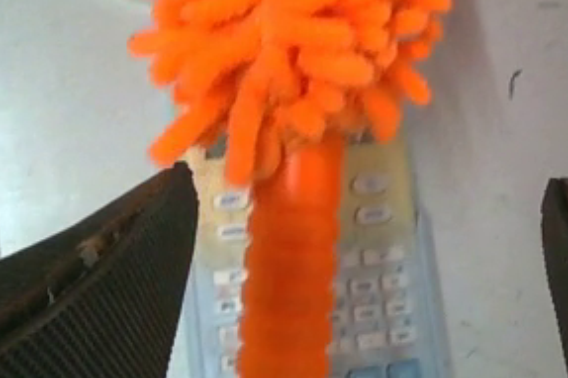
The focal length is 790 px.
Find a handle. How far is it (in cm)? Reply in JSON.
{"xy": [293, 226], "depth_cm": 19.3}
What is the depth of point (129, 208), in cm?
12.0
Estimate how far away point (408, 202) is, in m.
0.27
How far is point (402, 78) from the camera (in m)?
0.21
